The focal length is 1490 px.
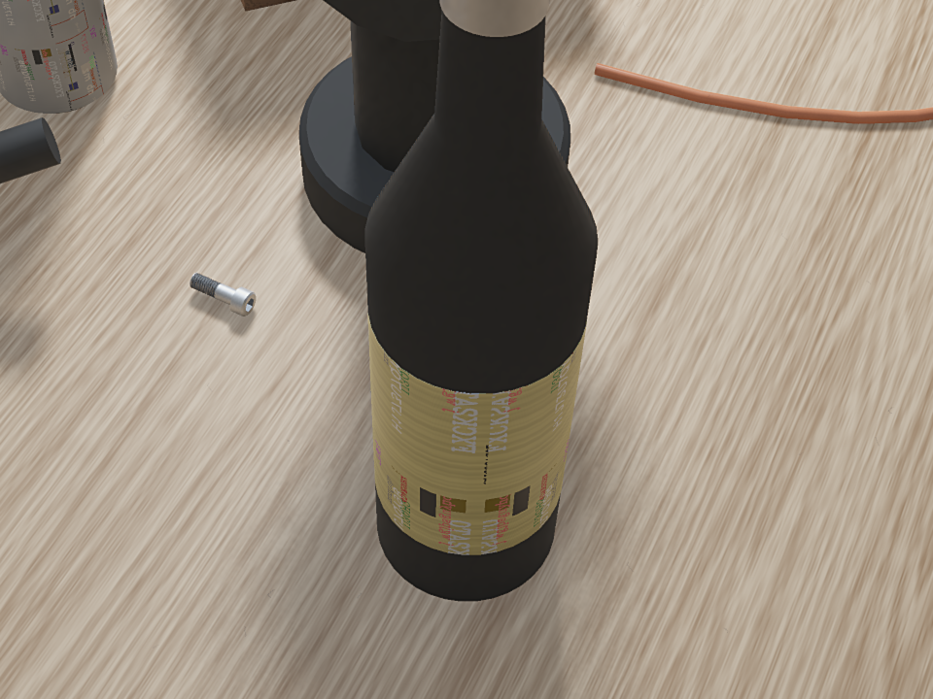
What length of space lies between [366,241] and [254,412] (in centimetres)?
20.5

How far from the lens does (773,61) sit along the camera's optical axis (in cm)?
80.9

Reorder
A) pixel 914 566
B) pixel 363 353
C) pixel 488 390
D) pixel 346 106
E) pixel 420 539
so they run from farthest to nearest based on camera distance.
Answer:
1. pixel 346 106
2. pixel 363 353
3. pixel 914 566
4. pixel 420 539
5. pixel 488 390

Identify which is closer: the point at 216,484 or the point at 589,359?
the point at 216,484

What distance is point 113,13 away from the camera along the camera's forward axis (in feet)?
2.68

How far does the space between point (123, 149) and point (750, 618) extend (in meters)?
0.39

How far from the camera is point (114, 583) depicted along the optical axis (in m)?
0.61

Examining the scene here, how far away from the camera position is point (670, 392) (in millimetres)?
677

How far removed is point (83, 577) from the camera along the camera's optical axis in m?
0.61

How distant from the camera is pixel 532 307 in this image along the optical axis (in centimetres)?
46.2

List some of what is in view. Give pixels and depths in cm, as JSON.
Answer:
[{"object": "bolt", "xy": [225, 293], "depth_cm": 69.1}]

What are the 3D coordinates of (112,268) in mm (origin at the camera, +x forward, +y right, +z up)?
(711, -169, 39)

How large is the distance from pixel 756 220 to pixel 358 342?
210mm

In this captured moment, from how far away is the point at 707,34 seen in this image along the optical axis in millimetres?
821

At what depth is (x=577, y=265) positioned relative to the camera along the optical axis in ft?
1.54

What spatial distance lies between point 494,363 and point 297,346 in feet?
0.74

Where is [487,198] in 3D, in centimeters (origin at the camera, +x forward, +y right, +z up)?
(44.0, 0.6, 4.5)

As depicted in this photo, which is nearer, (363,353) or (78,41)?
(363,353)
